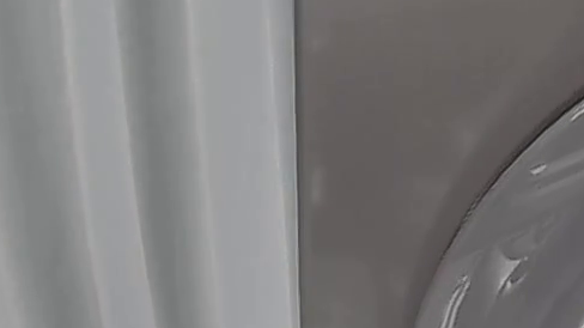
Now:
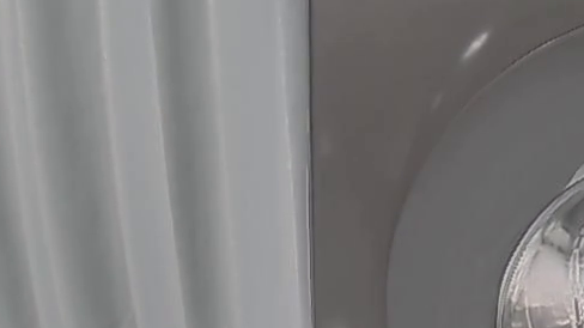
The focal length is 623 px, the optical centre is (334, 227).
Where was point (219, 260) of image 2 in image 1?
[201, 294]
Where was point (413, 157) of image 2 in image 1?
[442, 213]
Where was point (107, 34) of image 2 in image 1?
[69, 36]
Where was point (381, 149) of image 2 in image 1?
[397, 202]
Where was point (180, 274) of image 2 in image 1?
[156, 312]
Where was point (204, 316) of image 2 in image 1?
out of view
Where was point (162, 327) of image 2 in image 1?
out of view
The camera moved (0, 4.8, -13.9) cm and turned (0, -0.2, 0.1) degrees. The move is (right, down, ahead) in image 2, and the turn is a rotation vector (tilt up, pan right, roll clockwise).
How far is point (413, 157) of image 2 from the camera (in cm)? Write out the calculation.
Same point in image 1: (442, 213)
Lens distortion: small
With the camera's turn undone = (442, 213) rotated by (0, 0.2, -0.1) degrees = (444, 213)
Shift in y = 213 - 157 = 56 px
Pixels from centre = 213 - 227 = -14 px
Depth = (focal length * move down - pixels from centre * move ahead) / shift = (623 * 4.8 - (-14) * (-13.9)) / 56 = (2990.4 - 194.6) / 56 = 2795.8 / 56 = 49.9 cm
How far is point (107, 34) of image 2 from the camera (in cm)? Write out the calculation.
Same point in image 1: (69, 36)
Lens distortion: too large to triangulate
Estimated depth ≈ 94.4 cm
